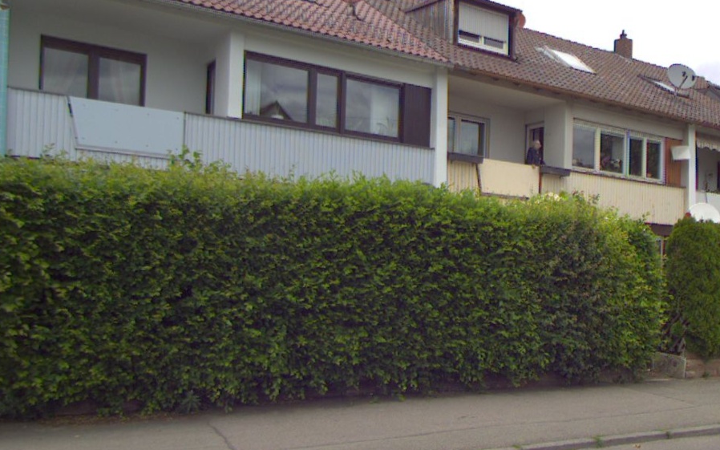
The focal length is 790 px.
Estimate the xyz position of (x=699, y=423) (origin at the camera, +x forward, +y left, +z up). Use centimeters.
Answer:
(874, -391, -219)

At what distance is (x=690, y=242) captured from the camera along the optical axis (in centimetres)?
1263

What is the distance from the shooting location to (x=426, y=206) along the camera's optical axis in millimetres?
10290

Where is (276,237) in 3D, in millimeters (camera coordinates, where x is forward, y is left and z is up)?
(9537, 991, -145)

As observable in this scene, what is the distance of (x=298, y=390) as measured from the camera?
32.5 ft

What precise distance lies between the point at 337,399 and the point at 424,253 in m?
2.18

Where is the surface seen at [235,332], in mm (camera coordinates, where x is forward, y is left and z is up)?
(9192, 1425, -1195)

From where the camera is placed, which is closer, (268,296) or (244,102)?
(268,296)

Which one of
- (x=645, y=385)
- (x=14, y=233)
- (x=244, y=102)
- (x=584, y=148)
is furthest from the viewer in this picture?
(x=584, y=148)

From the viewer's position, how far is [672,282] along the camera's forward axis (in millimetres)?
12794

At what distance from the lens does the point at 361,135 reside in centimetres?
1706

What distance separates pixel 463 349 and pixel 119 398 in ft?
14.7

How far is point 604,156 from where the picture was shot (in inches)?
965

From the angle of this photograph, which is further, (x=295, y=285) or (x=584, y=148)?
(x=584, y=148)

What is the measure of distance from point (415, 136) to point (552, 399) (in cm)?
929

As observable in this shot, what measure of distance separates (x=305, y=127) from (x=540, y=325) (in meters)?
7.33

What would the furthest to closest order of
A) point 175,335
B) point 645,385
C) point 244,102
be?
point 244,102, point 645,385, point 175,335

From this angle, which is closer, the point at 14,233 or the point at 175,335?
the point at 14,233

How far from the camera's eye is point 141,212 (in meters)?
8.94

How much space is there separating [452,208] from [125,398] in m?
4.64

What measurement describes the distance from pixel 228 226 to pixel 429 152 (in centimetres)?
927

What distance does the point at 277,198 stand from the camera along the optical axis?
9.61 meters

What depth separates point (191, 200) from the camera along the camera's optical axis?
921 centimetres
